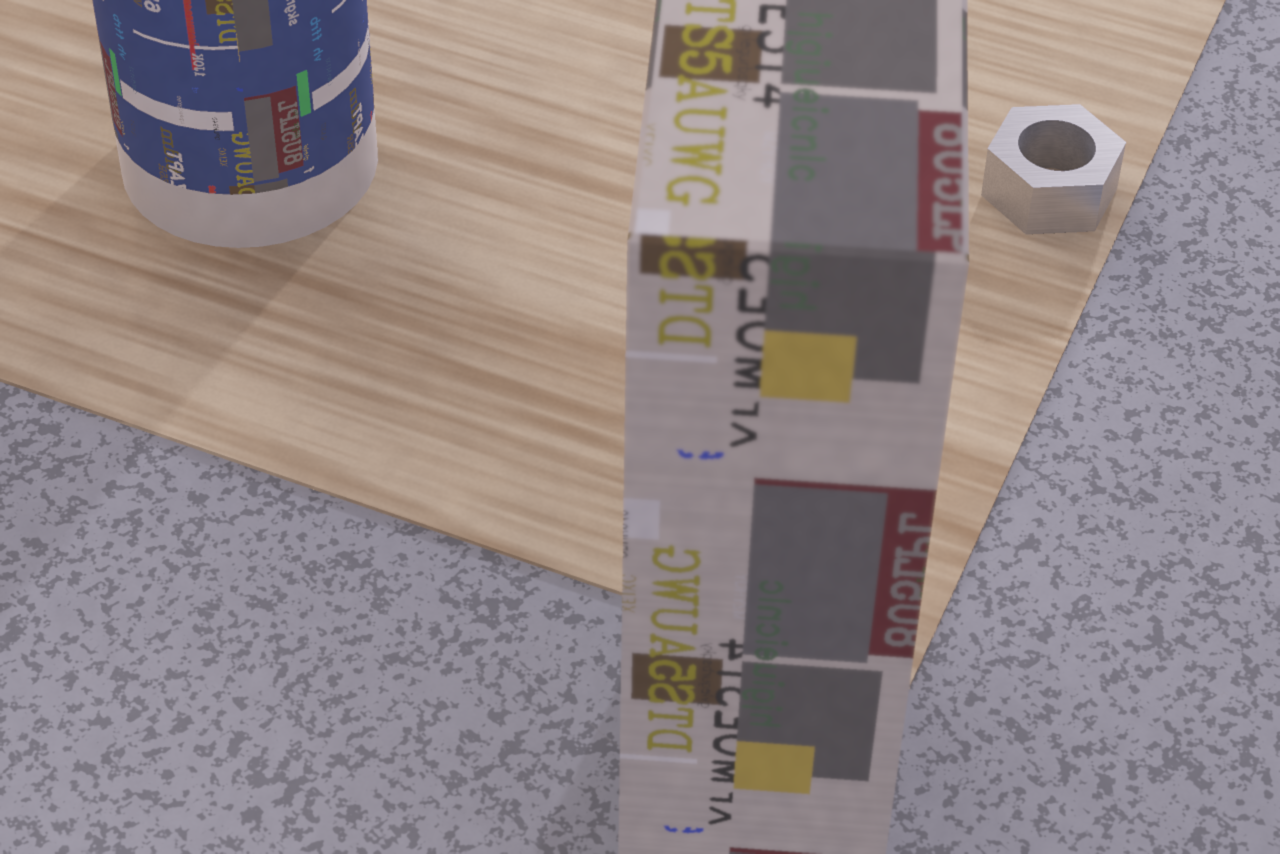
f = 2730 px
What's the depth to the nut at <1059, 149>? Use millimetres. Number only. 588
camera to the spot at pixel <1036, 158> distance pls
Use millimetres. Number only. 590
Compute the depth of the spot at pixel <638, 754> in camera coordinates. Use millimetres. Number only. 393
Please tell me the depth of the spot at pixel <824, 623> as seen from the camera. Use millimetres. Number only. 368
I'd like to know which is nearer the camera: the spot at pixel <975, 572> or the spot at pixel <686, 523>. spot at pixel <686, 523>
